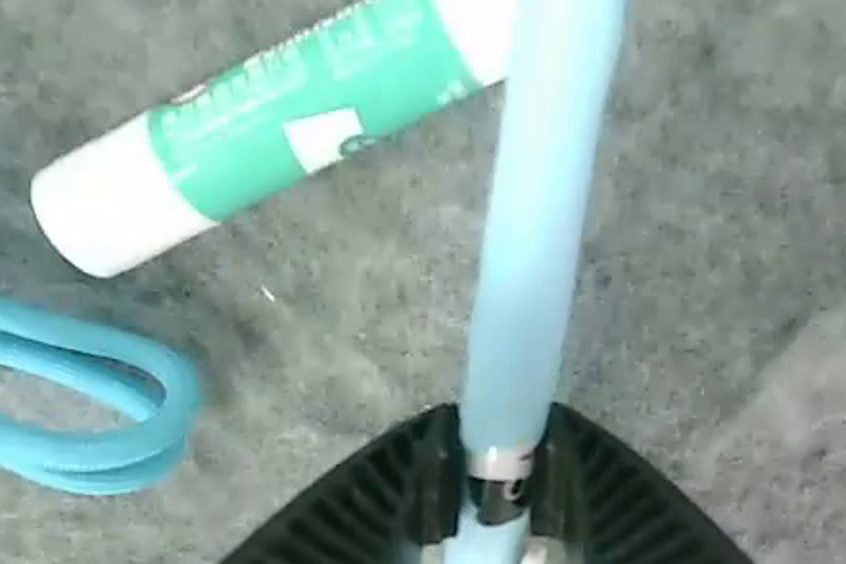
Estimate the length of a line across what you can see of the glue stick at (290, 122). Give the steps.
Actual size ≈ 2.0 cm
Edge pixels: (255, 57), (317, 172)
Size in the image = √((317 - 255)² + (172 - 57)²) = 131 px
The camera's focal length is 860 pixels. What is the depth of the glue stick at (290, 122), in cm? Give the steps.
Distance = focal length × actual size / size in the image = 860 × 2.0 / 131 = 13.1 cm
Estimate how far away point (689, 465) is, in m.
0.169
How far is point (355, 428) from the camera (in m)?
0.166
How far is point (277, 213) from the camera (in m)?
0.154
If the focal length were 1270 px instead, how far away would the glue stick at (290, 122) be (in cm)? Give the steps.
Distance = focal length × actual size / size in the image = 1270 × 2.0 / 131 = 19.4 cm
